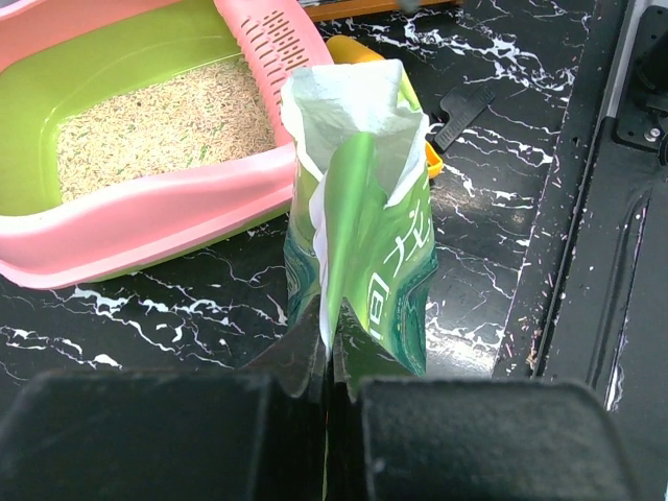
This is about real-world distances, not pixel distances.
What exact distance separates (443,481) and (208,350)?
1.355 ft

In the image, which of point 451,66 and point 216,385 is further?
point 451,66

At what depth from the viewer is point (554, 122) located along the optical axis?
0.464 metres

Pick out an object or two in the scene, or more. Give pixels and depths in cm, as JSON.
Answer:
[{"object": "litter", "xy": [158, 126], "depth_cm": 47.6}, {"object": "box", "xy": [136, 224], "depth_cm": 33.3}]

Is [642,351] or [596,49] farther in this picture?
[596,49]

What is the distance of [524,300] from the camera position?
41.8 cm

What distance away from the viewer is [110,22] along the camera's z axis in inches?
16.65

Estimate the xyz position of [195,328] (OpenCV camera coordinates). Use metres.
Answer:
(-0.144, 0.076, 0.417)

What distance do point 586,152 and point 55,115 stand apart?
62.4 cm

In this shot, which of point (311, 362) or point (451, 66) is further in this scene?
point (451, 66)

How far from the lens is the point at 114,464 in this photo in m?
0.029

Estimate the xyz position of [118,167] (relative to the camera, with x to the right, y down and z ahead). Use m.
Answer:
(-0.251, -0.100, 0.466)

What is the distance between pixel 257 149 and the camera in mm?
459

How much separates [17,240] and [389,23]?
0.474m

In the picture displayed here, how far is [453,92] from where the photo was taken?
477mm

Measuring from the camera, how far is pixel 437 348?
39.9 centimetres

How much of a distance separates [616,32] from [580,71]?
76 millimetres

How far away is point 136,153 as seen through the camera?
1.533 feet
